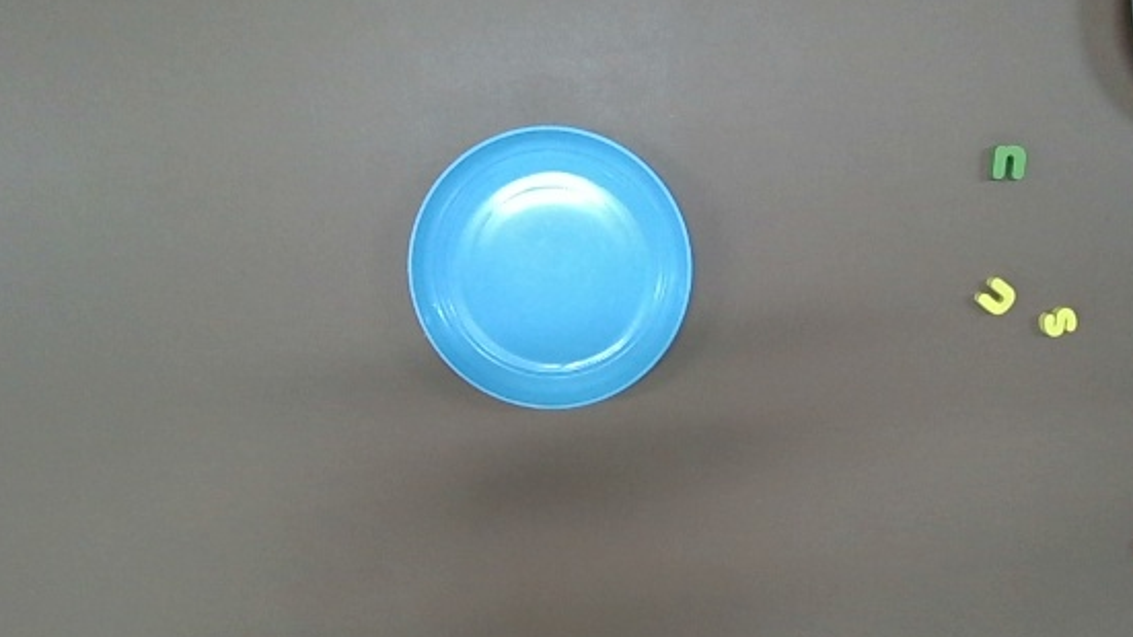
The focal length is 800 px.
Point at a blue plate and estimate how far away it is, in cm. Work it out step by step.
Position in the image: (552, 247)
Opposite edges: (410, 268), (691, 268)
Size in pixels = 691 − 410 = 281 px
Physical size ≈ 19.7 cm
Depth = focal length × physical size ÷ size in pixels = 800 × 19.7 ÷ 281 = 56.1 cm
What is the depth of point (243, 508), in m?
0.611
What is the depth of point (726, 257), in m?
0.584
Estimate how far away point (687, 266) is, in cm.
55.8
